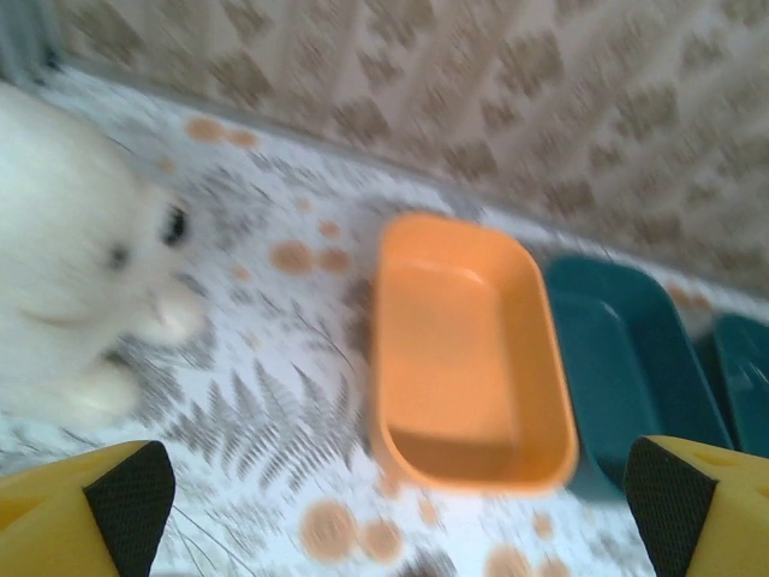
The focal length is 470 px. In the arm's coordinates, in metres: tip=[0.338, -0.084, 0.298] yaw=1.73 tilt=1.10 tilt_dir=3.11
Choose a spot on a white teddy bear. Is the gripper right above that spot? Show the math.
White teddy bear: at (72, 277)
Going straight down, the gripper lands at: (253, 568)
Offset right in the picture ≈ -0.112 m
Offset up in the picture ≈ 0.099 m
Picture right, in the arm's axes = (cos(yaw), sin(yaw)) = (cos(1.73), sin(1.73)) = (-0.159, 0.987)
Picture up, in the arm's axes = (-sin(yaw), cos(yaw)) = (-0.987, -0.159)
Move = offset right * picture right + offset up * picture up = -0.112 * (-0.159, 0.987) + 0.099 * (-0.987, -0.159) = (-0.080, -0.126) m
Goal = tip + move = (0.338, -0.084) + (-0.080, -0.126) = (0.258, -0.210) m
Distance to move = sqrt((-0.080)^2 + (-0.126)^2) = 0.149 m
Lined up (within 0.02 m)? 0.149 >= 0.02, so no
